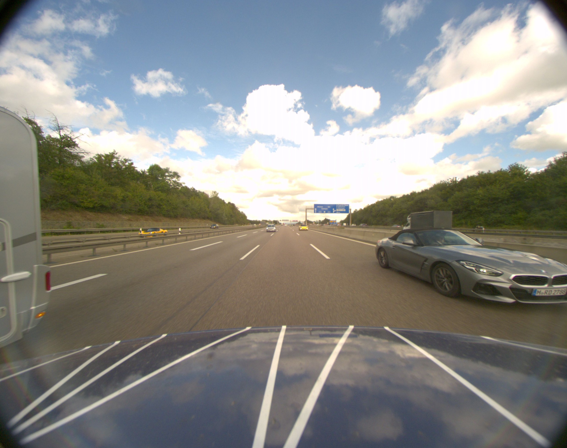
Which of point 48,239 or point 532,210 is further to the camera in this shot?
point 532,210

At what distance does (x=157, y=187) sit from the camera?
5758cm

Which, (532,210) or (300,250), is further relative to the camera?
(532,210)

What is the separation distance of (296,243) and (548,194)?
5636 centimetres

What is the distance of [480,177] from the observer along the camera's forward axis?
6010cm

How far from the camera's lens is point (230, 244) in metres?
16.5

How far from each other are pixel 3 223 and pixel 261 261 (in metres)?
7.34

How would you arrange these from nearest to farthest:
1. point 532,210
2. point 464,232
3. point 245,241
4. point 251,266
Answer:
point 251,266 < point 245,241 < point 464,232 < point 532,210

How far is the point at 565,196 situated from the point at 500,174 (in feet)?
78.0

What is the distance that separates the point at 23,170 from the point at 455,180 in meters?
100.0

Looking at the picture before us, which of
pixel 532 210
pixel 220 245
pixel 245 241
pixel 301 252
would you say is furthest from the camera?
pixel 532 210

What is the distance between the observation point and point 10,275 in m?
2.02

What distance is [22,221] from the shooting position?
2106mm

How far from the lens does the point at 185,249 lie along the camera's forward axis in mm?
13992

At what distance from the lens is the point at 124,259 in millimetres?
10139

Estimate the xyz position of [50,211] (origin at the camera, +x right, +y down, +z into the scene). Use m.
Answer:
(-2.77, -0.17, 2.36)

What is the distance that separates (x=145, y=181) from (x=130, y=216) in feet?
66.9

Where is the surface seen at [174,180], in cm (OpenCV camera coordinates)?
(-3678, -1515, 6636)

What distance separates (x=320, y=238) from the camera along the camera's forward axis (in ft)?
74.4

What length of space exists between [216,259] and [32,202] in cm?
773

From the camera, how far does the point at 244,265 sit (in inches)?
313

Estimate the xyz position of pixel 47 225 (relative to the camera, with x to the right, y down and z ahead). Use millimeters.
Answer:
(-2772, -10, 2328)

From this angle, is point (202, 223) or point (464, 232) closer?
point (464, 232)
